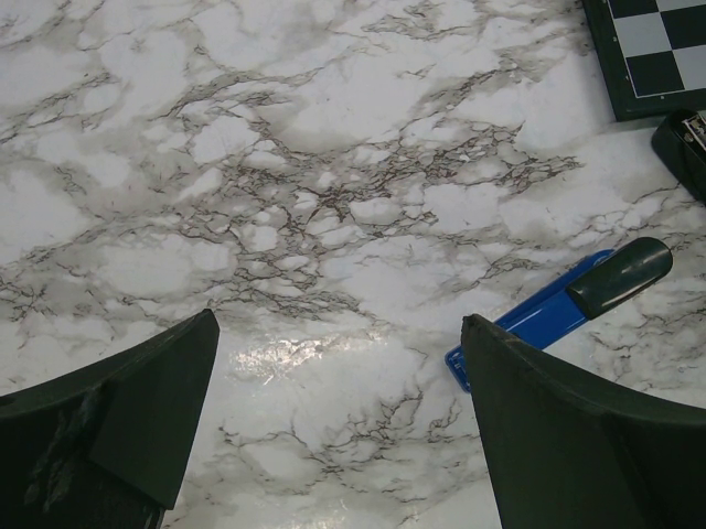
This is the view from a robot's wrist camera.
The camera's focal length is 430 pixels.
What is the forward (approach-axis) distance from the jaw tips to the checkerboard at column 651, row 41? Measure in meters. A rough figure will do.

about 0.27 m

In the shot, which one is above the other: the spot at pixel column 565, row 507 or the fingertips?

the fingertips

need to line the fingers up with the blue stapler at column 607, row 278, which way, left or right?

right

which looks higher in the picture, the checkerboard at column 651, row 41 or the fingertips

the checkerboard at column 651, row 41

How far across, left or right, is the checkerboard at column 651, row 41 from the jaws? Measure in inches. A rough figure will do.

9 in right

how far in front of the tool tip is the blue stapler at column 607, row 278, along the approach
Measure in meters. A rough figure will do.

about 0.08 m

